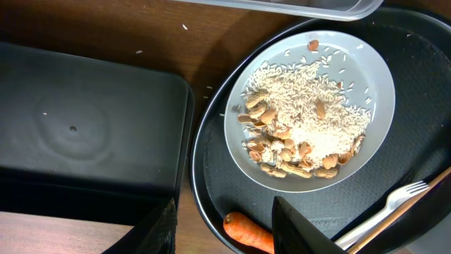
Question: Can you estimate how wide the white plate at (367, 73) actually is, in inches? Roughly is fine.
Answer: Just about 7 in.

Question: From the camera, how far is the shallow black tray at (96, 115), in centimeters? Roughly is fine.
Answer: About 26 cm.

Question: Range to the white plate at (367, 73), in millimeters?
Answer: I'd estimate 242 mm.

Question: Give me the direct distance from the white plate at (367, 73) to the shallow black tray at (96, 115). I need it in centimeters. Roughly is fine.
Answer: 30 cm or so.

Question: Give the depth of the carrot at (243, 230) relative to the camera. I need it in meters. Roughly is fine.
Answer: 0.30 m, roughly.

